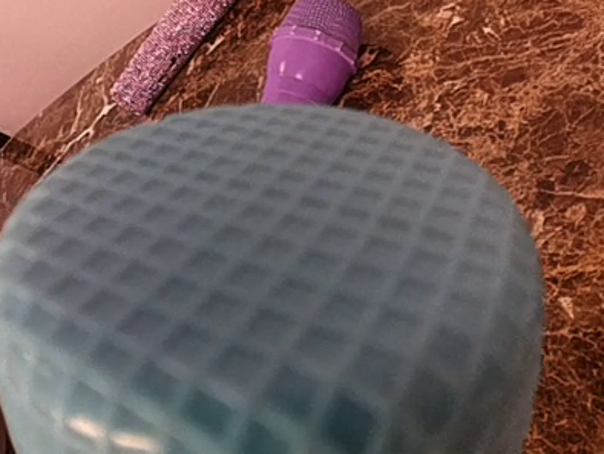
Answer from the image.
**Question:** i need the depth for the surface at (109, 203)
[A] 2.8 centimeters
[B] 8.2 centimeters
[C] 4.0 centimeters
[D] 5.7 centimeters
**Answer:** D

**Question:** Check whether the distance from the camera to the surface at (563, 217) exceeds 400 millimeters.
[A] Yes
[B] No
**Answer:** B

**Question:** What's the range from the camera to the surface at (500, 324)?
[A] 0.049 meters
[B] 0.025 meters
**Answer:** A

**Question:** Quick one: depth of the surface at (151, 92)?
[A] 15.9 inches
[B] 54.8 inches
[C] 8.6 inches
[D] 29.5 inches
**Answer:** A

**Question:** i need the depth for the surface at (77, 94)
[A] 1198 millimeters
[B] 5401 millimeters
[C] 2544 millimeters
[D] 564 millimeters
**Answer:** D

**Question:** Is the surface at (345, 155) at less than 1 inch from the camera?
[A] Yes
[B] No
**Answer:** B

